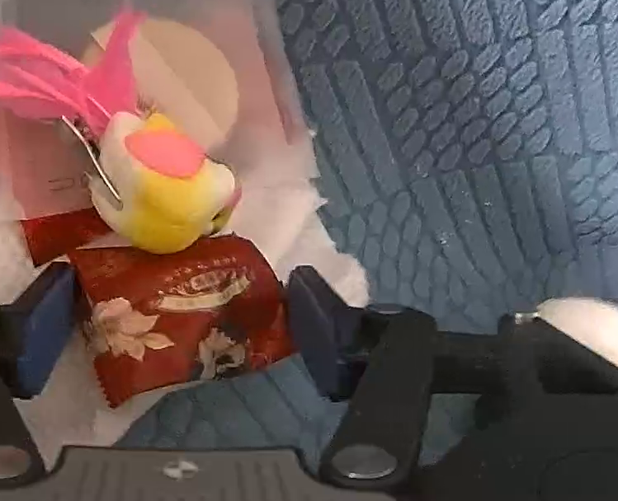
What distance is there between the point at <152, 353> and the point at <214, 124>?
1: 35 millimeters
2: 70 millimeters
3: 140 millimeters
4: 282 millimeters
2
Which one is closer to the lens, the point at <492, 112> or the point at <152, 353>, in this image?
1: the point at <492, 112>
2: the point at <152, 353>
2
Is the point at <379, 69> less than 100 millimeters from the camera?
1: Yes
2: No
2
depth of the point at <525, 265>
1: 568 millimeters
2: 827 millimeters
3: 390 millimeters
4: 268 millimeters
4
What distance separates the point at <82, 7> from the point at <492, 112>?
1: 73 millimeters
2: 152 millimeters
2
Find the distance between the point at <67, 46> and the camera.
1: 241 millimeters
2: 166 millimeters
2
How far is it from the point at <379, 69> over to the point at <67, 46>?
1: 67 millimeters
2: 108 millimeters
2
